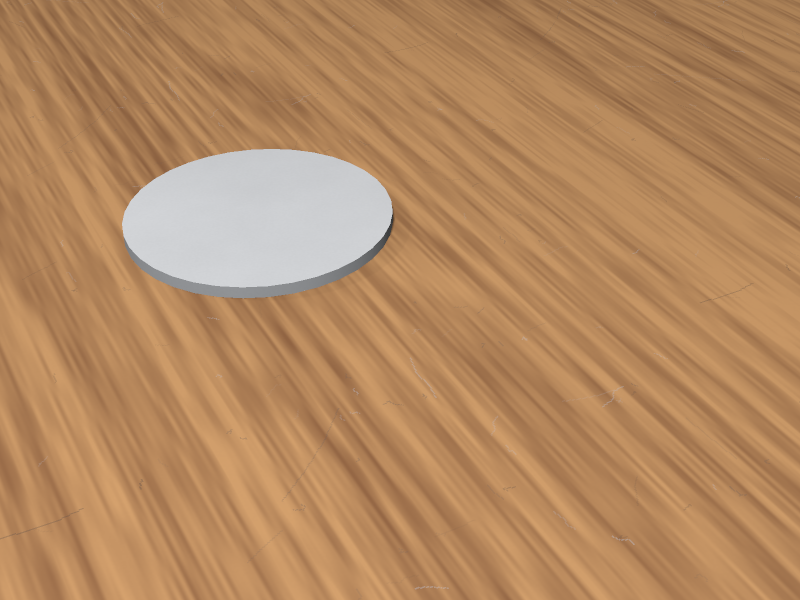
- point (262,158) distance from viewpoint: 45.1 centimetres
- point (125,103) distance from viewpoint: 49.8 centimetres
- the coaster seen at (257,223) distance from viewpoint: 41.4 centimetres
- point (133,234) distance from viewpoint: 40.9 centimetres
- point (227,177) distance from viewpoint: 43.9 centimetres
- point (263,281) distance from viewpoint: 38.6 centimetres
